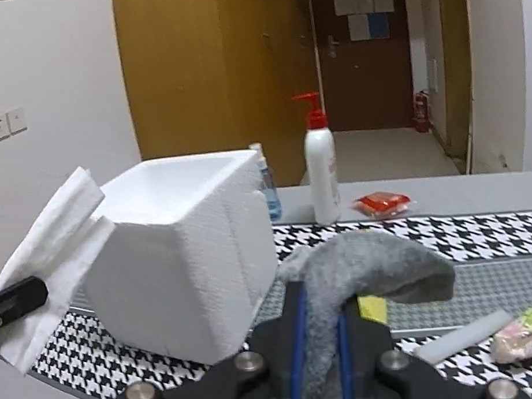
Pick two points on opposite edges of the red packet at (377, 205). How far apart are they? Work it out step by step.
Actual size ≈ 9.3 cm
Opposite edges: (353, 205), (409, 205)
Size in the image = 409 - 353 = 56 px
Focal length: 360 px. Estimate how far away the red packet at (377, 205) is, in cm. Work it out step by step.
Distance from the camera = focal length × actual size / size in the image = 360 × 9.3 / 56 = 59.8 cm
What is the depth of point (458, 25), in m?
2.422
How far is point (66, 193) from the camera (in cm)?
17.2
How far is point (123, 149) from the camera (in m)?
1.579
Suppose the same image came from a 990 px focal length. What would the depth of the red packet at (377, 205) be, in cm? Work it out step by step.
Distance from the camera = focal length × actual size / size in the image = 990 × 9.3 / 56 = 164.4 cm
